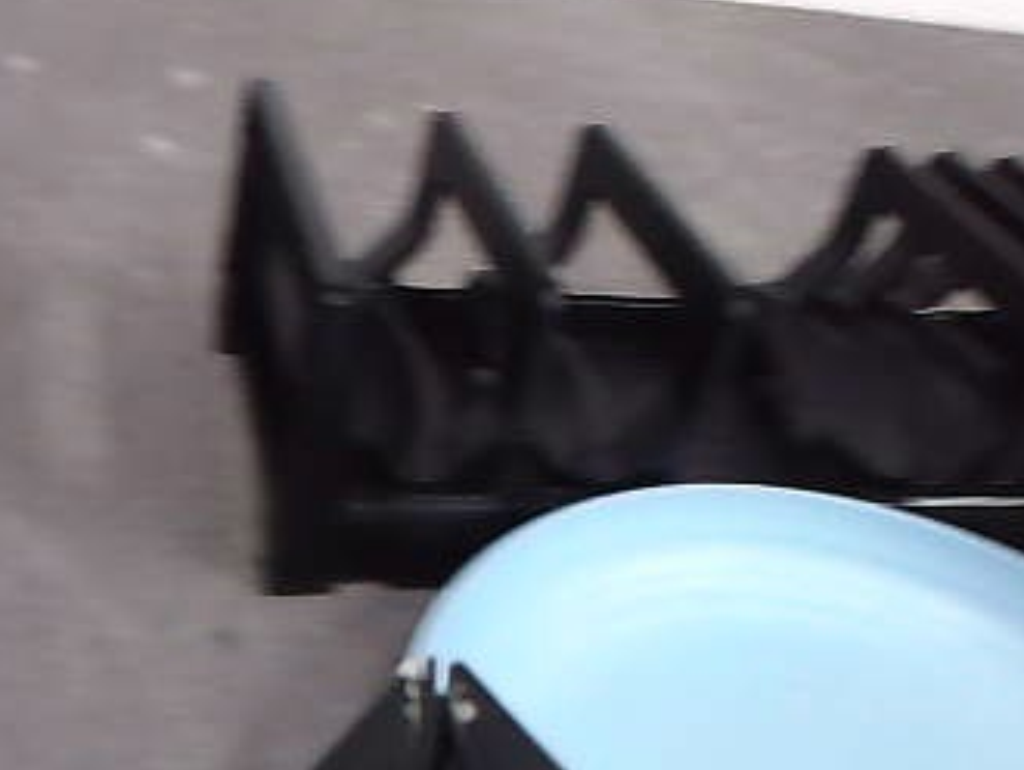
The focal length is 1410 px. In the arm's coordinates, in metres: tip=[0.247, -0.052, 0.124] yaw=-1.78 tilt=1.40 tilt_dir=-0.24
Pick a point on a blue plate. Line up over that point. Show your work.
Blue plate: at (885, 734)
Going straight down, the gripper lands: below the picture
Gap right in the picture ~ 0.124 m
Gap up in the picture ~ 0.139 m
Picture right, in the arm's axes = (cos(yaw), sin(yaw)) = (cos(-1.78), sin(-1.78)) = (-0.208, -0.978)
Picture up, in the arm's axes = (-sin(yaw), cos(yaw)) = (0.978, -0.208)
Move = gap right * picture right + gap up * picture up = 0.124 * (-0.208, -0.978) + 0.139 * (0.978, -0.208) = (0.110, -0.150) m
Target = tip + move = (0.247, -0.052) + (0.110, -0.150) = (0.357, -0.202) m
Length of the move = sqrt(0.110**2 + (-0.150)**2) = 0.186 m
Lined up before the move (within 0.02 m)? 0.186 >= 0.02, so no
